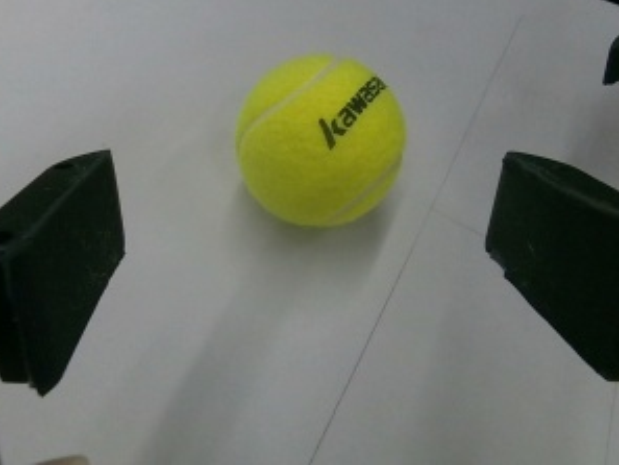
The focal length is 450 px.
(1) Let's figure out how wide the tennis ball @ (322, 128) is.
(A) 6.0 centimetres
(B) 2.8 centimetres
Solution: A
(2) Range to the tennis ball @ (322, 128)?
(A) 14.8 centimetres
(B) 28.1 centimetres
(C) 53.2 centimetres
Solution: A
